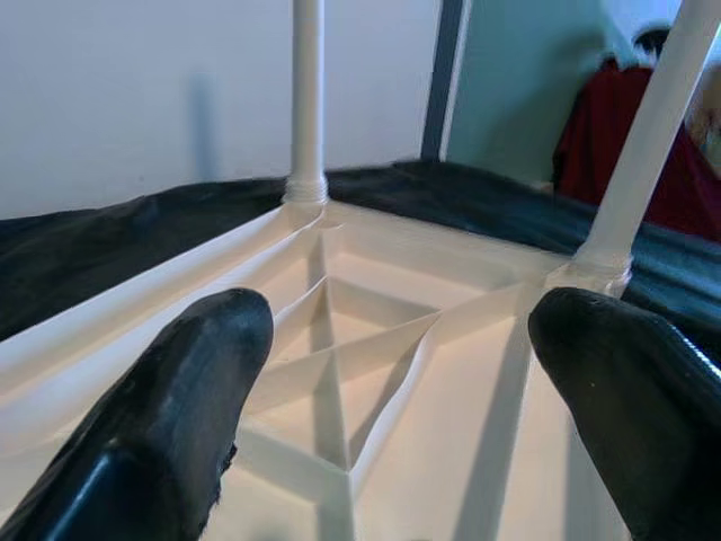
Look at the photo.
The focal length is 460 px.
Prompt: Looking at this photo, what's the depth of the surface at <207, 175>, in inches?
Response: That's 27.2 inches.

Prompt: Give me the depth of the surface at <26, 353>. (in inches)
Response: Maybe 9.9 inches.

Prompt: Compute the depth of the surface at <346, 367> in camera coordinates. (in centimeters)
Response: Somewhere near 26.8 centimeters.

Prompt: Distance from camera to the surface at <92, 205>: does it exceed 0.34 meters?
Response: Yes.

